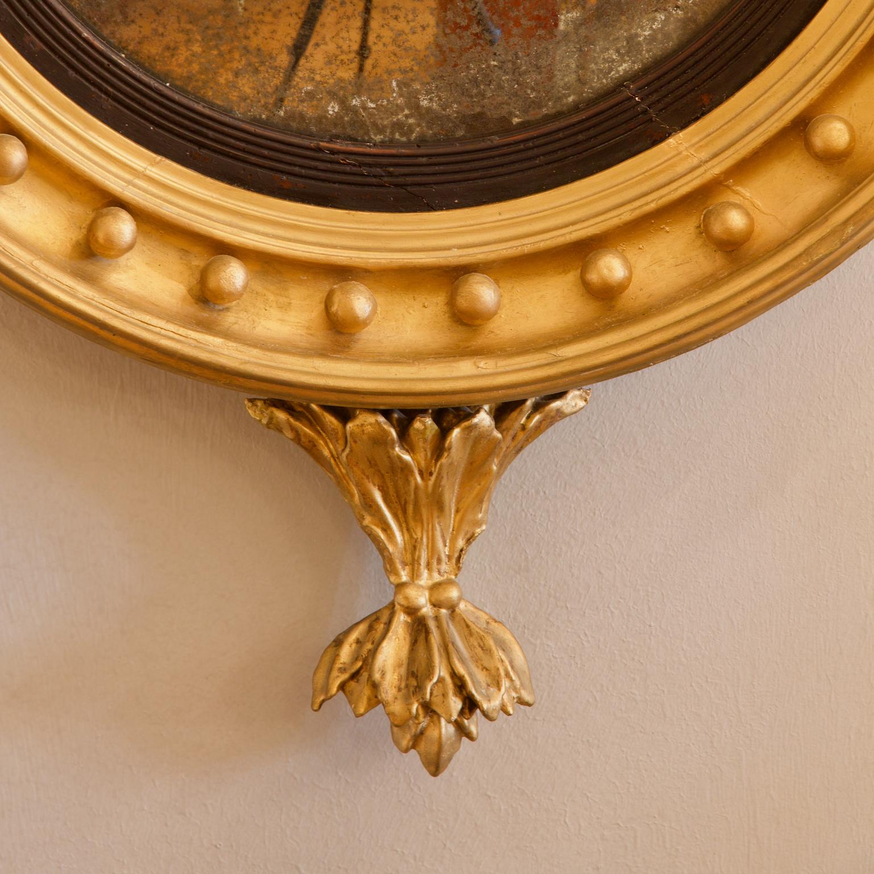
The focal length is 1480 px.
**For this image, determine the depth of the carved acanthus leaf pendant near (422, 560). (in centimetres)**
70.3 centimetres.

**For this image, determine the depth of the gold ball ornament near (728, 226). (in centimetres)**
68.1 centimetres.

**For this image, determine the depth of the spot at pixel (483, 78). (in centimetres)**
69.1 centimetres.

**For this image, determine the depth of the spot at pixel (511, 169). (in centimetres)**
69.4 centimetres.

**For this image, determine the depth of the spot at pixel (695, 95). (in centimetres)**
69.9 centimetres.

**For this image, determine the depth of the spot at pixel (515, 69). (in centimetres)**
69.2 centimetres.

